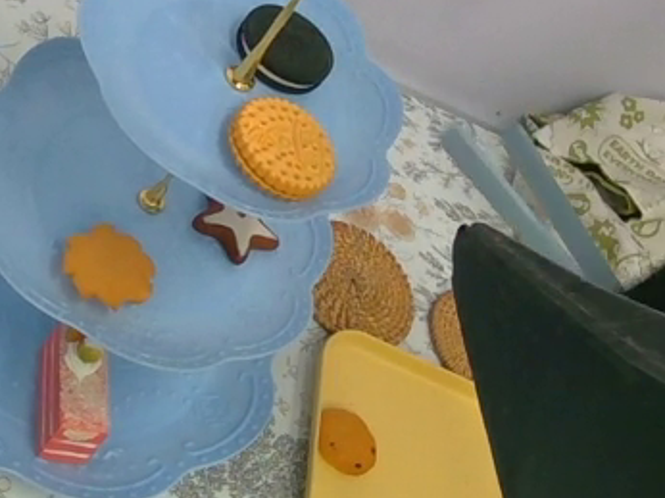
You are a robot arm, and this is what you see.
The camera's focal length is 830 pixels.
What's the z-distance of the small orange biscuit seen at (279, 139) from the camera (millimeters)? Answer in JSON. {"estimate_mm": 342}
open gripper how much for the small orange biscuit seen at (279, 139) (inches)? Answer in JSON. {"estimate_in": 2}
